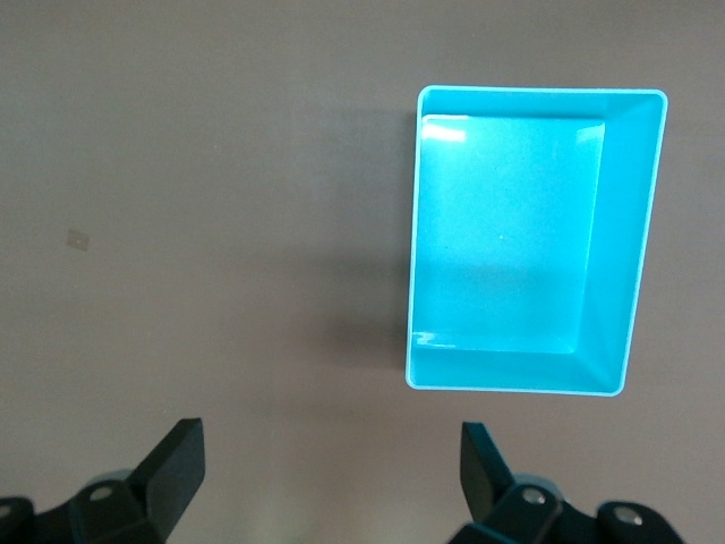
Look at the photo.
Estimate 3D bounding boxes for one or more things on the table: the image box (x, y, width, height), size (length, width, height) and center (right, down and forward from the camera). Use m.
blue plastic tray: [407, 86, 260, 310], [0.318, 0.234, 0.095], [0.178, -0.033, 0.502] m

